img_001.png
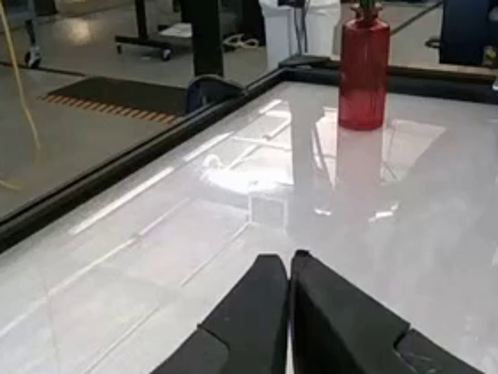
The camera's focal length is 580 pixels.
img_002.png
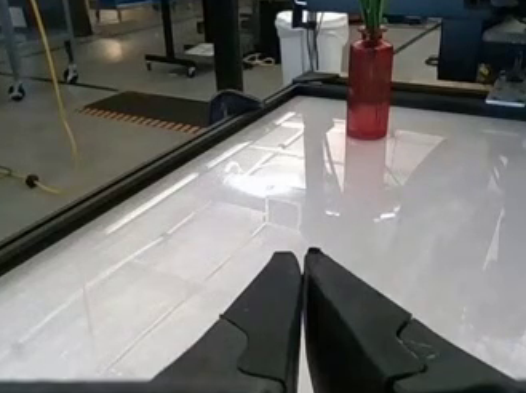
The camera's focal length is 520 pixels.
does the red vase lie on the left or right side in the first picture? right
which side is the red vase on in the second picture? right
